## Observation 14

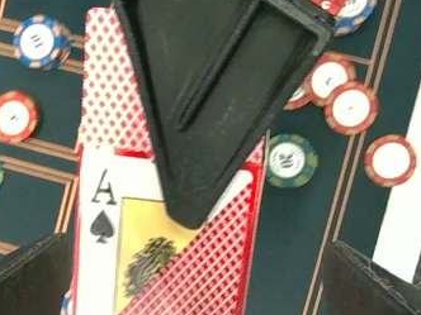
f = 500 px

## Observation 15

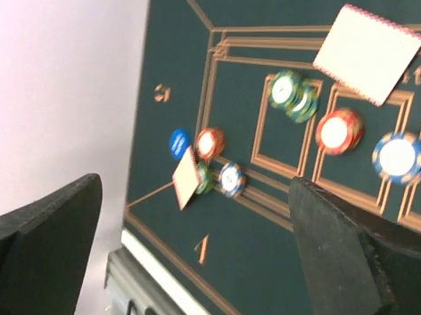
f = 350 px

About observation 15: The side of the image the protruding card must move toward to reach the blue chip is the left.
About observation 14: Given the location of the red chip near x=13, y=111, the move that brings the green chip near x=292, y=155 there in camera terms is 22.2 cm to the left, 3.7 cm up and 2.2 cm forward.
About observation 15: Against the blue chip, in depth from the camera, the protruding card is closer.
